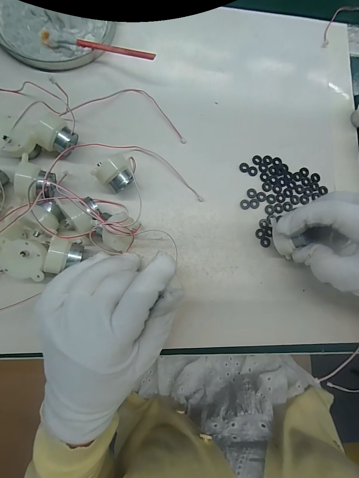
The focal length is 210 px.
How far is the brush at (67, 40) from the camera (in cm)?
21.2
